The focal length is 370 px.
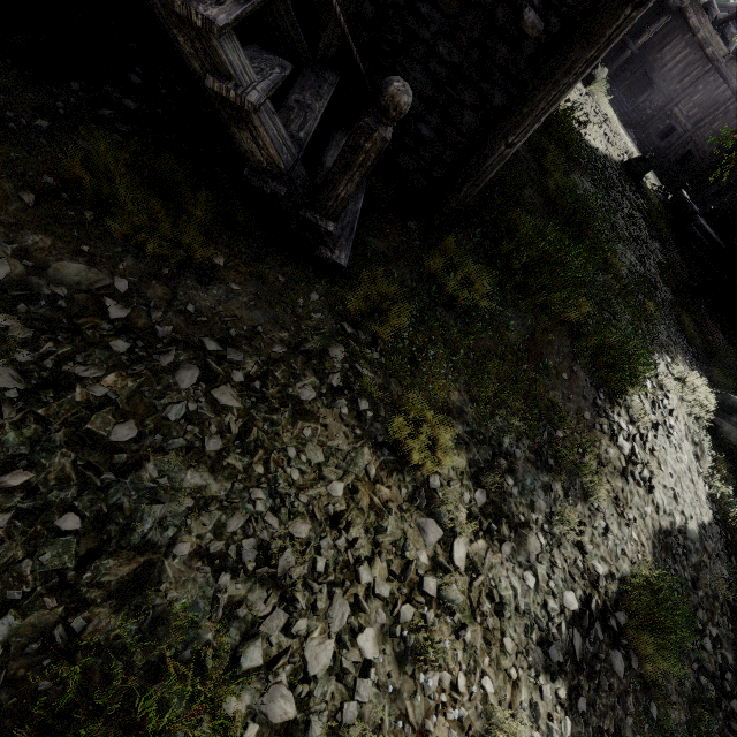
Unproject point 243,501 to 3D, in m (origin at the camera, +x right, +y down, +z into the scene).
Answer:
(-0.93, 0.99, 2.74)

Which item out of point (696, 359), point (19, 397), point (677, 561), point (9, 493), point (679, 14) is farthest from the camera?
point (679, 14)

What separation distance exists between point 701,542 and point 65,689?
8.22 m

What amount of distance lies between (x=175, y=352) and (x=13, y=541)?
1472 millimetres

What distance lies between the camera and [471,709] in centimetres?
300

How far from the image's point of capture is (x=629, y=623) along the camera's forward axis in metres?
4.39

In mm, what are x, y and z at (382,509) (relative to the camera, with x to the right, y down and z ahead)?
(131, 1282, 3348)

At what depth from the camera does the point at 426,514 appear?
3588 millimetres

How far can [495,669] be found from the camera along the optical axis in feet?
10.7

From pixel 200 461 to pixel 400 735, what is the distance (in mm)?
2433

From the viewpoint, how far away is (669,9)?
20.8 meters

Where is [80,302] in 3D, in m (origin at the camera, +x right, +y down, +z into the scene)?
(-2.13, -0.49, 2.72)

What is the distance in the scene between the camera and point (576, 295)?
614 centimetres

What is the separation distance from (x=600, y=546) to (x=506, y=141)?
5.46 meters

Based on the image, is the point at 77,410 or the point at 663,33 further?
the point at 663,33

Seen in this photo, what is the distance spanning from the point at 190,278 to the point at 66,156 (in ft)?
4.65

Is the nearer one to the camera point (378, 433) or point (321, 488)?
point (321, 488)

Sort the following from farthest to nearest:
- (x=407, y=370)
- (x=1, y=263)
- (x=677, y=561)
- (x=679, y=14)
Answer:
(x=679, y=14)
(x=677, y=561)
(x=407, y=370)
(x=1, y=263)

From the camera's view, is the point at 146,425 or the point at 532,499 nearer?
the point at 146,425

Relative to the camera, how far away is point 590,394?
5.78m

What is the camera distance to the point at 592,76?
49.6 feet

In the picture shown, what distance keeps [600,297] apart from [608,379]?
2133mm

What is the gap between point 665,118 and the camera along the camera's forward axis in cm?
2538
